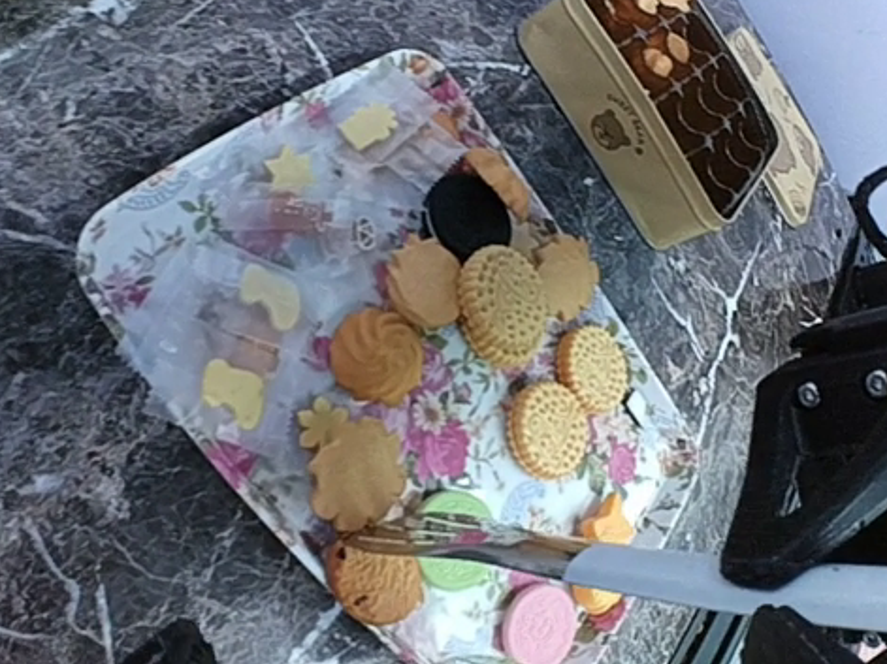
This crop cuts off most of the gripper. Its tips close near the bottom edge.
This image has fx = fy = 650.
How far ahead along the tool axis is the floral tray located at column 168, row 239 from the TCP?
Options: 152 millimetres | 276 millimetres | 498 millimetres
152 millimetres
How big a vertical shift, in the end effector's frame, aims the gripper at the gold tin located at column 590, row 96?
Options: up by 57 millimetres | down by 57 millimetres
up by 57 millimetres
how far ahead along the gripper direction is the gold tin
Options: 172 millimetres | 340 millimetres
340 millimetres
What vertical correction in the tool frame aligns the tool tip with the floral tray?
Options: up by 23 millimetres | down by 23 millimetres
up by 23 millimetres
how far forward along the gripper's axis is the cookies relative to the finger tips
Options: 121 millimetres | 202 millimetres
202 millimetres
How far across, left or right, is the gold tin from the jaws?
Options: left by 70 millimetres | right by 70 millimetres
right by 70 millimetres
